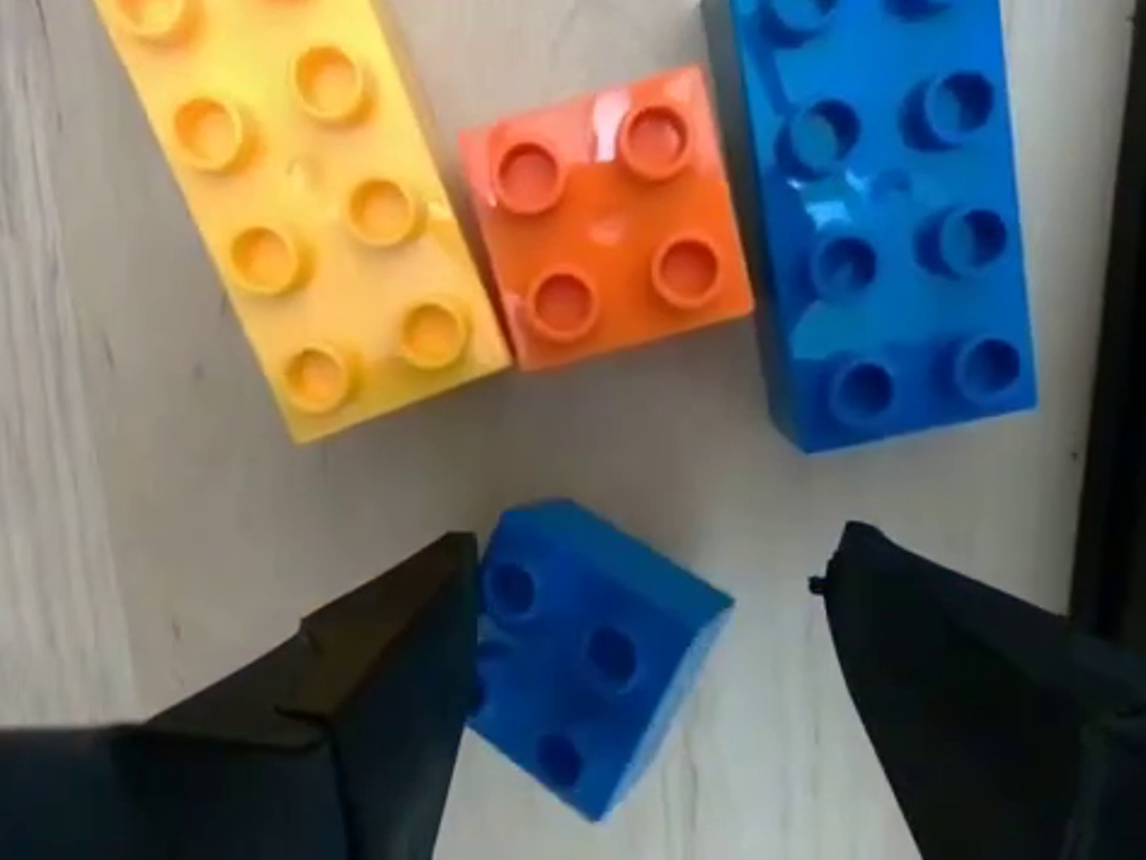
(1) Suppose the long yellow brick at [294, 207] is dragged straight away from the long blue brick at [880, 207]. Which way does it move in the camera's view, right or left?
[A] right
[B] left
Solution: [B] left
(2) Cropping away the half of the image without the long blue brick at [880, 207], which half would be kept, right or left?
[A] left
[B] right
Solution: [B] right
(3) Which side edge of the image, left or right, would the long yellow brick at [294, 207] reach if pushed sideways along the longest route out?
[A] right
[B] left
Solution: [A] right
